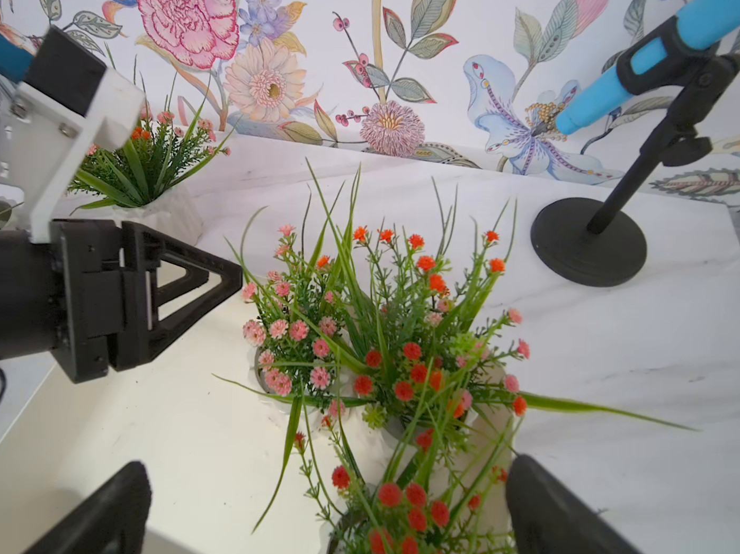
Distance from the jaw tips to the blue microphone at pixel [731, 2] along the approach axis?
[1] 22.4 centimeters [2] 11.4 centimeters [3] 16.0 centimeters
1
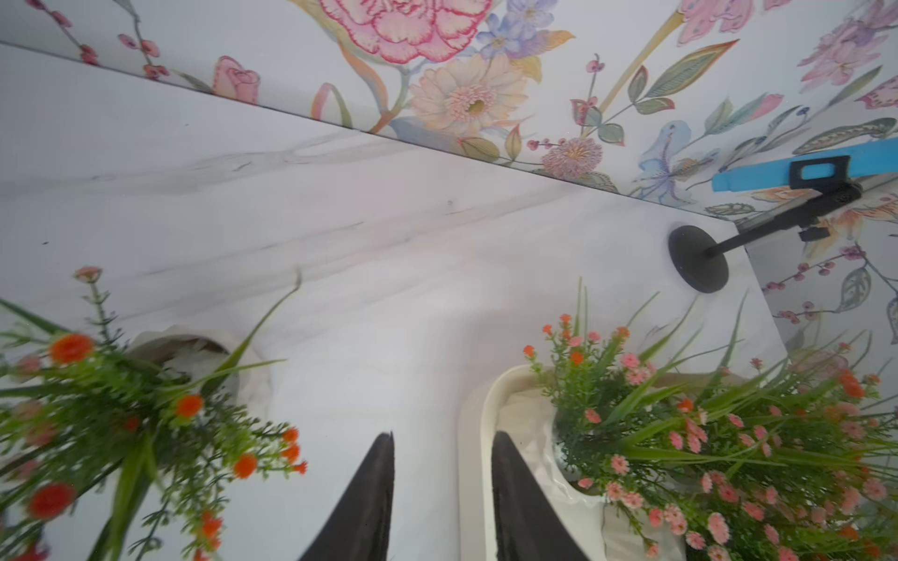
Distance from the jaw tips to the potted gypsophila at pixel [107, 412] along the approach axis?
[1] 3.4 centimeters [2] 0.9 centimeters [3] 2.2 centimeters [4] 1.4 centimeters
1
